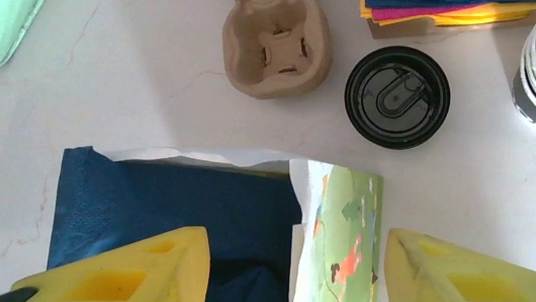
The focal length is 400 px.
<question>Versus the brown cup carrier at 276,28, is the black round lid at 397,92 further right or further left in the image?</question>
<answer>Right.</answer>
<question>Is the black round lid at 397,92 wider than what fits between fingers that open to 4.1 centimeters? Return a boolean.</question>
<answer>True</answer>
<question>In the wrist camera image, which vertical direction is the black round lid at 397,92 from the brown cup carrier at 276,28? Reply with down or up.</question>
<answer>Down.</answer>
